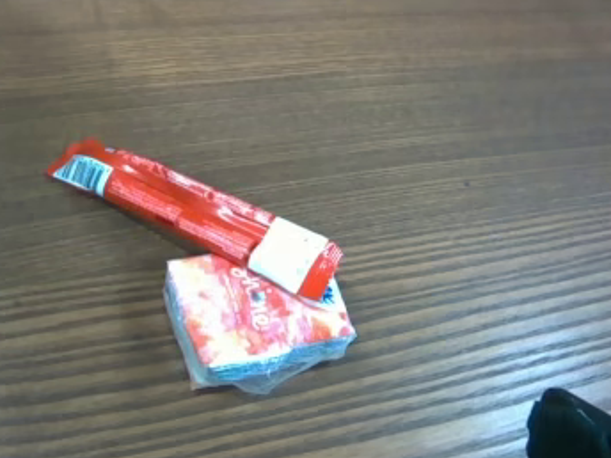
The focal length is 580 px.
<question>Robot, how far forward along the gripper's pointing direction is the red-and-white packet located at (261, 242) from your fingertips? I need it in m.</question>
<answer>0.151 m</answer>
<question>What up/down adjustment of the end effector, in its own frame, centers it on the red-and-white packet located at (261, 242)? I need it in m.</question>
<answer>down by 0.047 m</answer>
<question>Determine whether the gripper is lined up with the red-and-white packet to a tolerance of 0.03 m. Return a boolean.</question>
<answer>false</answer>
